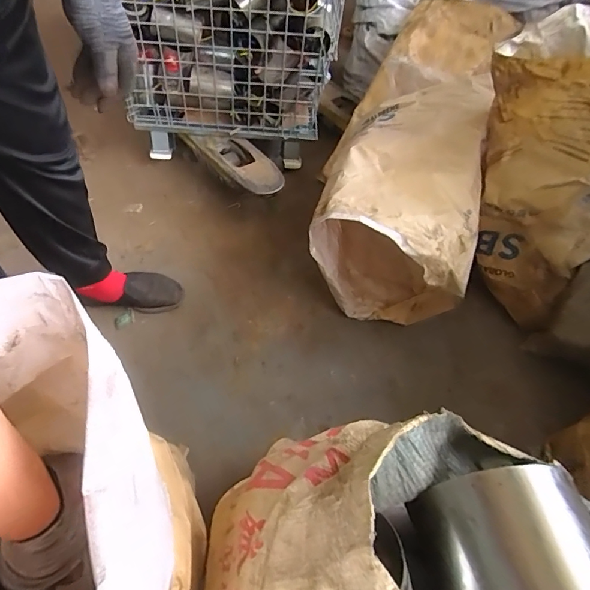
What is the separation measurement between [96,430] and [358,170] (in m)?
0.760

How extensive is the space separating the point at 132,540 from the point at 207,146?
119.0 centimetres

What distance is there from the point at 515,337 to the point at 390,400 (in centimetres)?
37.3

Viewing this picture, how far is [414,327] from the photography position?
3.563ft

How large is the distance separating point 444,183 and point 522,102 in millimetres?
220

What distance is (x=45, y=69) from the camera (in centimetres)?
57.9

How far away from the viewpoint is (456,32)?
4.343 ft

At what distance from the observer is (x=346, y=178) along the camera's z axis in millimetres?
896

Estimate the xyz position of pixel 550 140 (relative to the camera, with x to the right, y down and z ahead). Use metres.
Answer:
(0.541, -0.335, 0.899)

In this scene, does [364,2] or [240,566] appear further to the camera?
[364,2]

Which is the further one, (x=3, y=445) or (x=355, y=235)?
(x=355, y=235)

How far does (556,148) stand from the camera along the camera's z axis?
0.882m

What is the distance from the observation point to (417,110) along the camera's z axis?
1098 millimetres

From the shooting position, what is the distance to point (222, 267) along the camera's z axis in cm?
118.4

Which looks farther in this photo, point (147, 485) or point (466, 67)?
point (466, 67)

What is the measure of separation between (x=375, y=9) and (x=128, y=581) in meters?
1.735

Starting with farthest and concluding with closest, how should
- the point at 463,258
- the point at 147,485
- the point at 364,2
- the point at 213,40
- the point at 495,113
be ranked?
the point at 364,2, the point at 213,40, the point at 495,113, the point at 463,258, the point at 147,485

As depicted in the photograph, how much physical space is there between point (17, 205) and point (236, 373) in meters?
0.561

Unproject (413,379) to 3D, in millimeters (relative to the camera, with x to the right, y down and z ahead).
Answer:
(268, 186, 1002)

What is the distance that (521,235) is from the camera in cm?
105.9

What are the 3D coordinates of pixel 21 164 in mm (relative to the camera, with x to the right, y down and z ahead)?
(-448, -215, 650)

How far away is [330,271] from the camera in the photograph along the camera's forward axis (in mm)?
980

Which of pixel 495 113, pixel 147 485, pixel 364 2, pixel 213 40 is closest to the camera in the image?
pixel 147 485
